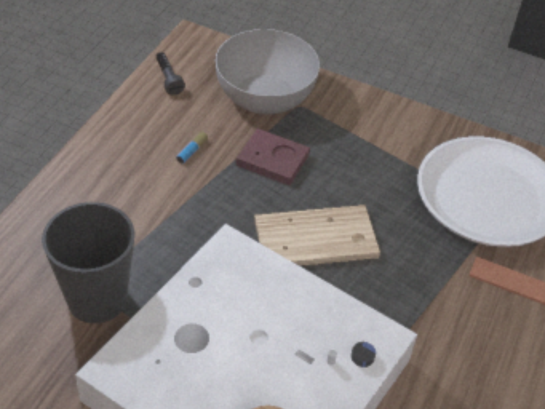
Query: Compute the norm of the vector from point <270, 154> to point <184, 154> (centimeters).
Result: 8.8
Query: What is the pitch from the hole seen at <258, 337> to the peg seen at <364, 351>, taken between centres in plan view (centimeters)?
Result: 8.7
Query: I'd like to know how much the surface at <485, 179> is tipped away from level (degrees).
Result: 0
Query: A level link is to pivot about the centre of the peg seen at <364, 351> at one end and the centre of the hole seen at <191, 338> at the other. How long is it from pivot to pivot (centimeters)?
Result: 14.1
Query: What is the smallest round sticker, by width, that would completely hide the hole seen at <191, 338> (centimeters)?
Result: 2.9
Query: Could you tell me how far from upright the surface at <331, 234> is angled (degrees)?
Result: 90
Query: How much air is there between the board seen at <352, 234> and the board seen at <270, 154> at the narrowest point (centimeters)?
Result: 4.2
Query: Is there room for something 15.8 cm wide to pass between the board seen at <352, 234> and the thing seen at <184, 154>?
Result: No.
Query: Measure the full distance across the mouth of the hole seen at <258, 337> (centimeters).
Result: 1.6
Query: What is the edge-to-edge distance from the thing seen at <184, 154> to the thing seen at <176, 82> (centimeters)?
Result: 7.1
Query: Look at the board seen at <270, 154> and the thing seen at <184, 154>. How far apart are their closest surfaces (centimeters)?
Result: 4.2
